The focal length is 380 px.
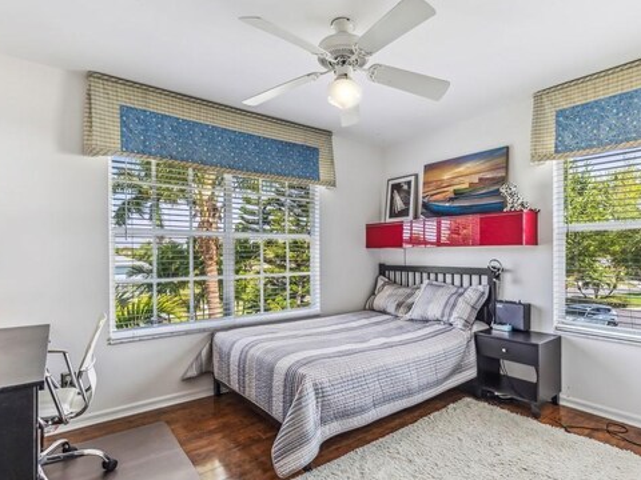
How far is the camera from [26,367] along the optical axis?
1.64 metres

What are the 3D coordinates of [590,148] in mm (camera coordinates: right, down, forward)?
(1989, -669, 2680)

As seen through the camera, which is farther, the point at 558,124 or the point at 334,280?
the point at 334,280

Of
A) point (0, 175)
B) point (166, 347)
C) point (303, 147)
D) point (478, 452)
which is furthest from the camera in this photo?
point (303, 147)

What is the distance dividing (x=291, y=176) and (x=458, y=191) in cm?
164

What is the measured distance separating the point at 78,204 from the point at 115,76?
3.20 feet

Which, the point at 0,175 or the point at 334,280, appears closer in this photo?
the point at 0,175

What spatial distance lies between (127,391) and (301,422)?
66.2 inches

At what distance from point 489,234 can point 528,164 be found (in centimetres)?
67

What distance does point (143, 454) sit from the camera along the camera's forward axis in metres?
2.41

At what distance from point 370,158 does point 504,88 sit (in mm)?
1779

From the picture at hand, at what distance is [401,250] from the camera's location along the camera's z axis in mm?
4360

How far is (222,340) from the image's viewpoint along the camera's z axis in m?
3.11

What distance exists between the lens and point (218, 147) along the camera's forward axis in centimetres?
340

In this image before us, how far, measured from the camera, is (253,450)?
240cm

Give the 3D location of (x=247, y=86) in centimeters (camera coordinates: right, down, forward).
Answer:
(-54, -117, 302)

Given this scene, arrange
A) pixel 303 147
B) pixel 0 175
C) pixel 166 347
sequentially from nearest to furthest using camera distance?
pixel 0 175
pixel 166 347
pixel 303 147

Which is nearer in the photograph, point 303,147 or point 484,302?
point 484,302

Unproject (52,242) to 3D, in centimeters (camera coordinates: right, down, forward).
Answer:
(-185, 2, 281)

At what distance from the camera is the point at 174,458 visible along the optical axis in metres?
2.35

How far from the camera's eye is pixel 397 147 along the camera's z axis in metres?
4.46

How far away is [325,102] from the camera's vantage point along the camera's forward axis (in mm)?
3312

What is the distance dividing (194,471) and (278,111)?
285 cm
